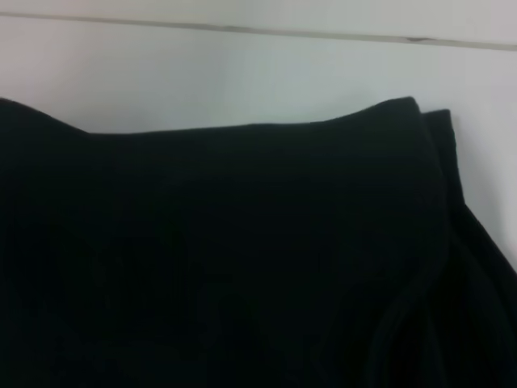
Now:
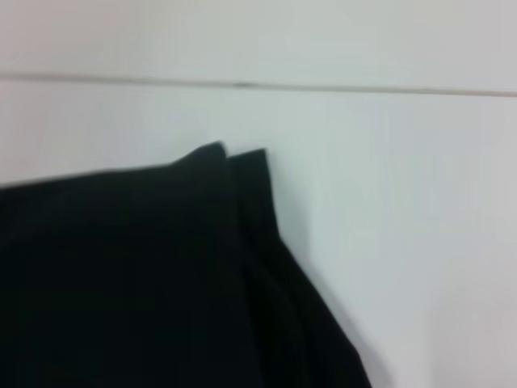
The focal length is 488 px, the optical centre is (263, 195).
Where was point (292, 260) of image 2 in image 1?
[481, 240]
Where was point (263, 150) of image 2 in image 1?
[447, 112]
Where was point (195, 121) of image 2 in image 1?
[363, 76]
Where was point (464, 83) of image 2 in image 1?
out of view
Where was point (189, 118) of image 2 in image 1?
[355, 72]
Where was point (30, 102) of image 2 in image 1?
[183, 48]
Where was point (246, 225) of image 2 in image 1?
[424, 195]
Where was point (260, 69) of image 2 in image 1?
[440, 22]
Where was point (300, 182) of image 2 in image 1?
[491, 151]
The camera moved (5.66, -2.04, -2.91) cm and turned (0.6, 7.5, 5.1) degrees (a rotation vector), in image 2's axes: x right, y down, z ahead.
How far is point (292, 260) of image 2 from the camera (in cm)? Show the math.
Match in image 1: (481, 240)
Lens distortion: small
With the camera's turn undone = (481, 240) rotated by (-0.6, -7.5, -5.1) degrees = (412, 227)
Parallax in x = 412 - 292 = 120 px
Pixels from centre = 412 - 263 = 149 px
Depth = (focal length * move right - pixels from centre * move ahead) / parallax = (488 * 5.66 - 149 * (-2.91)) / 120 = (2762.08 - (-433.59)) / 120 = 3195.67 / 120 = 26.6 cm
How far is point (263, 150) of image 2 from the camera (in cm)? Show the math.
Match in image 1: (447, 112)
Lens distortion: small
With the camera's turn undone = (447, 112) rotated by (-0.6, -7.5, -5.1) degrees = (369, 108)
Parallax in x = 369 - 263 = 106 px
Pixels from centre = 369 - 263 = 106 px
Depth = (focal length * move right - pixels from centre * move ahead) / parallax = (488 * 5.66 - 106 * (-2.91)) / 106 = (2762.08 - (-308.46)) / 106 = 3070.54 / 106 = 29.0 cm
